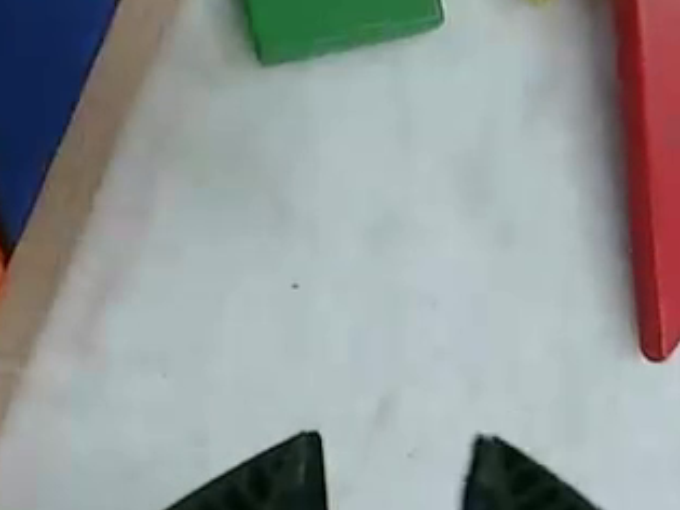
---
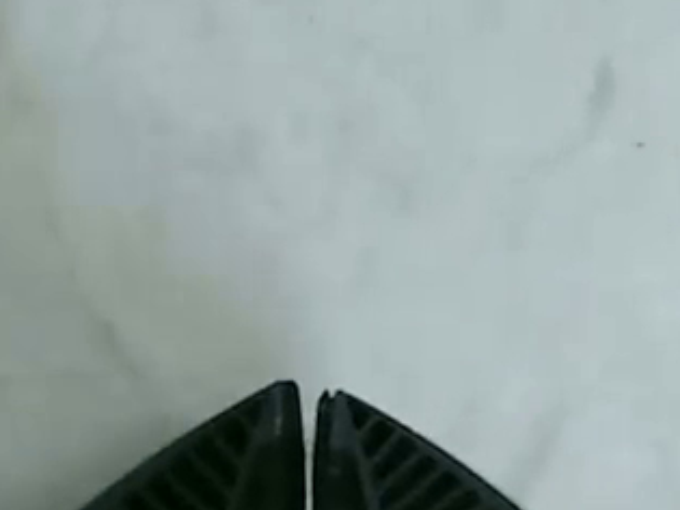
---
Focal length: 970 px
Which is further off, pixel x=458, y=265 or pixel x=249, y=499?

Pixel x=458, y=265.

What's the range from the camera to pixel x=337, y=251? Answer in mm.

Around 159 mm.

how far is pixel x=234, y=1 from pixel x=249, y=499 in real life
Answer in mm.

Around 83 mm.

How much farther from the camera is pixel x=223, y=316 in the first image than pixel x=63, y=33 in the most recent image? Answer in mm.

35 mm.

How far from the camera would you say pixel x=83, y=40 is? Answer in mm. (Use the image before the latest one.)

Around 177 mm.

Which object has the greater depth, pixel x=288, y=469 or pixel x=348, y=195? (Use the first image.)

Pixel x=348, y=195.

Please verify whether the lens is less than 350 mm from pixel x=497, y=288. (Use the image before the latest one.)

Yep.

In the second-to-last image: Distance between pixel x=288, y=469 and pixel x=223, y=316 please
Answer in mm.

Around 76 mm.

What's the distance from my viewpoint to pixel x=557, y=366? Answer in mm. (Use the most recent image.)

Around 166 mm.

